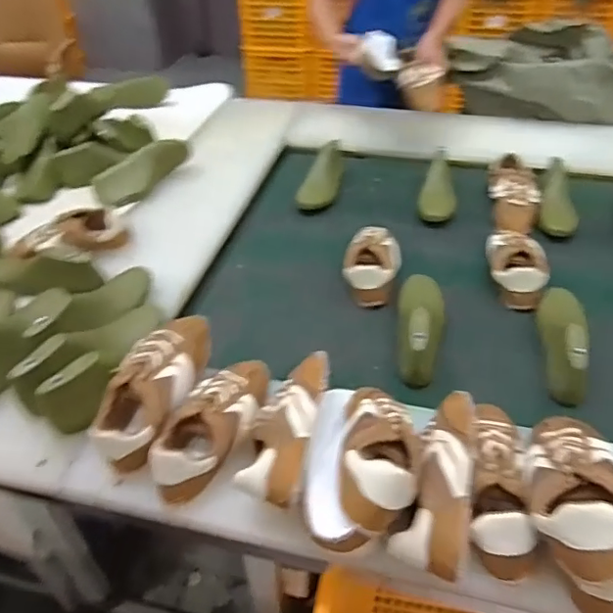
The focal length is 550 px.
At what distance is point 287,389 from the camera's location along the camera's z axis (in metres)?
0.75

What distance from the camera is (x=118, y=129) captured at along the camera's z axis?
136.0 centimetres

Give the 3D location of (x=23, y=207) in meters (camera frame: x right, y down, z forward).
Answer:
(-0.644, -0.226, 1.253)

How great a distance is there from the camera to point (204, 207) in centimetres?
123.3

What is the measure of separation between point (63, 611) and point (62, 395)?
861 mm

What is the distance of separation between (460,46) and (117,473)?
55.79 inches

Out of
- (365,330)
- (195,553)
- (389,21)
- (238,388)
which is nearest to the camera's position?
(238,388)

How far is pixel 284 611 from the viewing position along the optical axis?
0.94 meters

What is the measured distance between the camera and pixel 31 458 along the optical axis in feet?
2.46

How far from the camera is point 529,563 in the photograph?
600 mm

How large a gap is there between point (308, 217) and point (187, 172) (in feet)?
1.00

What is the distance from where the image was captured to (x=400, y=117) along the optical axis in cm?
160.5

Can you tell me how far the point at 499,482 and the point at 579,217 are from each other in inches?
30.65

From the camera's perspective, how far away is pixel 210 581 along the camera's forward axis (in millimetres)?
1258

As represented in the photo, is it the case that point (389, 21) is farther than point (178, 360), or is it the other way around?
point (389, 21)

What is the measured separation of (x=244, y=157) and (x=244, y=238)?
0.921 ft

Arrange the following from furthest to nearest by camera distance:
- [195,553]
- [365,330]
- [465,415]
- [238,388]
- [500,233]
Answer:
[195,553] → [500,233] → [365,330] → [238,388] → [465,415]

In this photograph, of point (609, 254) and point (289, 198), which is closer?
point (609, 254)

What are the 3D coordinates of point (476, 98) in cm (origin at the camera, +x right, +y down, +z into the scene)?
(54.0, -66.2, 174.9)

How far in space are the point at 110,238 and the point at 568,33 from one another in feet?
4.88

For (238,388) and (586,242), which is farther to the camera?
(586,242)

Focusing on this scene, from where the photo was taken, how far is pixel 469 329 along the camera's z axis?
3.278 ft

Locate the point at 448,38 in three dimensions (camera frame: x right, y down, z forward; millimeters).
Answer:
(391, -734, 1508)
